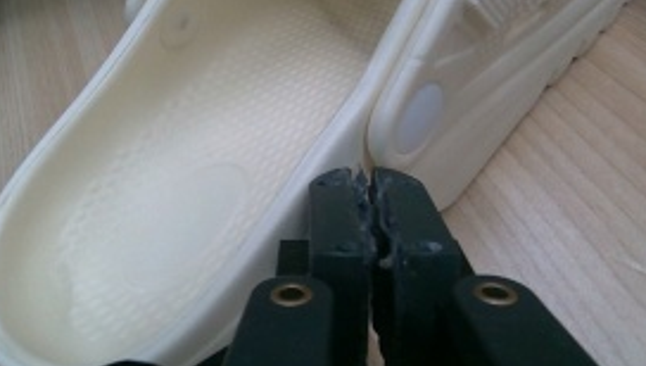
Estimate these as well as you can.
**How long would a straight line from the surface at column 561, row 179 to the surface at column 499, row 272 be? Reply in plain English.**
In the real scene, the surface at column 561, row 179 and the surface at column 499, row 272 are separated by 3.5 centimeters, point to point.

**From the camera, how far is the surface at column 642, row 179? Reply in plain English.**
The camera is separated from the surface at column 642, row 179 by 14.7 centimeters.

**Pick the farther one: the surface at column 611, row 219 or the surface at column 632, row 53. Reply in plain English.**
Of the surface at column 611, row 219 and the surface at column 632, row 53, the one farther from the camera is the surface at column 632, row 53.

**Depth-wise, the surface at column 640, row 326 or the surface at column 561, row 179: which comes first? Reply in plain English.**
Of the surface at column 561, row 179 and the surface at column 640, row 326, the one nearer the lens is the surface at column 640, row 326.

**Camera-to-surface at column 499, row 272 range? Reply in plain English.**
Looking through the camera, the surface at column 499, row 272 is about 14.2 centimeters away.

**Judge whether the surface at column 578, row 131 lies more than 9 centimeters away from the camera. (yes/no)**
Yes

